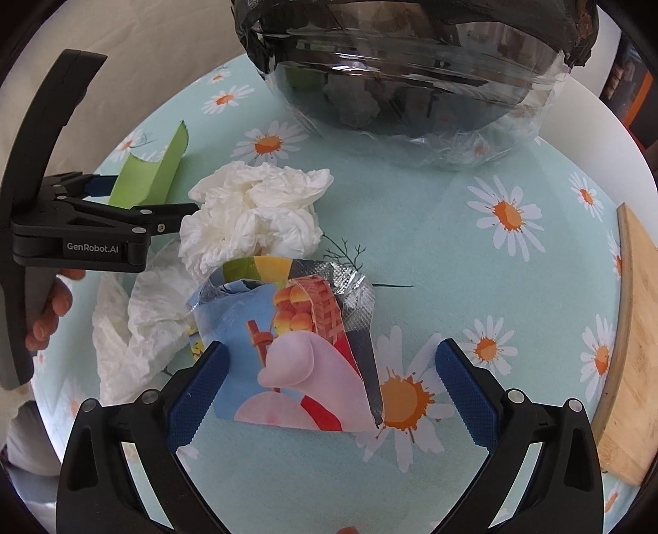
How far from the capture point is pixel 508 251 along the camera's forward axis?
12.6cm

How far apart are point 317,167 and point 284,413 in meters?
0.147

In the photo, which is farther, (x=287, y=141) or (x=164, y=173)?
(x=287, y=141)

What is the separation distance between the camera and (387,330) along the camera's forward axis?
4.63 inches

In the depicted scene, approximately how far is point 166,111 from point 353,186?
310mm

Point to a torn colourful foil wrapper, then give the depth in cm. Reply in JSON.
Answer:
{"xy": [296, 349], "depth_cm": 9.4}

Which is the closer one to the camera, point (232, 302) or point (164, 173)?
point (232, 302)

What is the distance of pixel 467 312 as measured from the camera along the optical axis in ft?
0.381

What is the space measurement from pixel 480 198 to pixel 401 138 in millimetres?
65

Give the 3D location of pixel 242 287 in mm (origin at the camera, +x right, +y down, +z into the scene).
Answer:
(-35, 6, 101)

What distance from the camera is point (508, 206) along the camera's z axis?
137mm

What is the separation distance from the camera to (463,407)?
0.075m

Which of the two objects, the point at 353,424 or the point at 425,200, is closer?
the point at 353,424

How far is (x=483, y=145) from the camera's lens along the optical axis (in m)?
0.127

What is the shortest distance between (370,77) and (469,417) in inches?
5.99

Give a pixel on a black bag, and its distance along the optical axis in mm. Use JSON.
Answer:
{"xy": [411, 90], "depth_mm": 97}

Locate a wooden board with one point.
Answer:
[633,357]

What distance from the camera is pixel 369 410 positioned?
0.089 meters

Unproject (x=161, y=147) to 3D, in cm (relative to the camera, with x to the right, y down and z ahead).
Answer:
(-17.9, -13.5, 20.4)

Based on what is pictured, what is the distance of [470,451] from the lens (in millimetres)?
89
